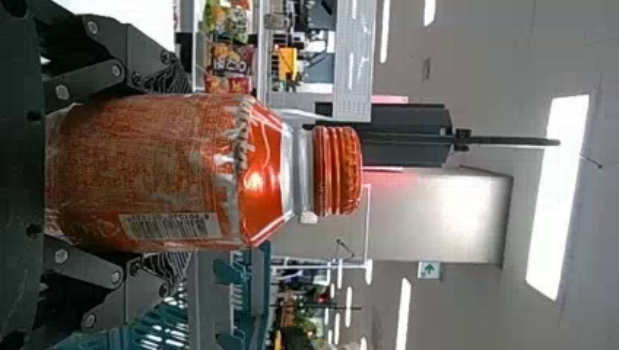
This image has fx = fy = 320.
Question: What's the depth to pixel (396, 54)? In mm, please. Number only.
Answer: 5417

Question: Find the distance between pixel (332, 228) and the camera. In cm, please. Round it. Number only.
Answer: 244

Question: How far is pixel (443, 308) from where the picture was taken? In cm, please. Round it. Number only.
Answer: 334

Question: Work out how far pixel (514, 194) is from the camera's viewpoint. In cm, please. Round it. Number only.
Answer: 238

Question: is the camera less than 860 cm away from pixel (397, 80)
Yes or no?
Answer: Yes.

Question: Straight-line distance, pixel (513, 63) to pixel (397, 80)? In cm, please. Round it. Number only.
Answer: 285

